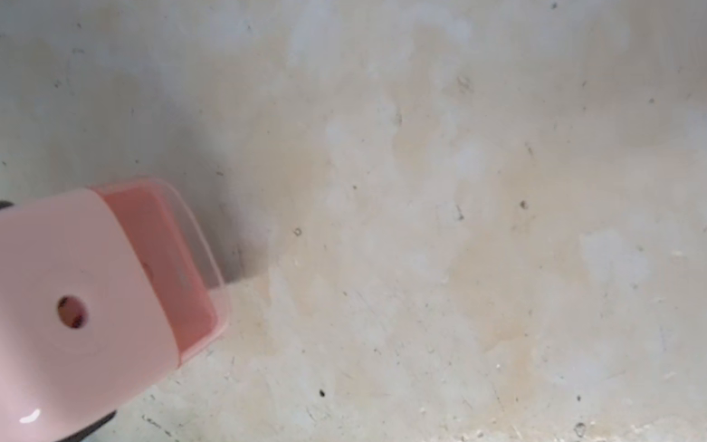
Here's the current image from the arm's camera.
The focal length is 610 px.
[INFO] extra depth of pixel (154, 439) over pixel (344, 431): 5.4 centimetres
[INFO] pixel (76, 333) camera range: 17.1 centimetres
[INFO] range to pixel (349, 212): 21.0 centimetres
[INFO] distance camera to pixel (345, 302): 21.7 centimetres
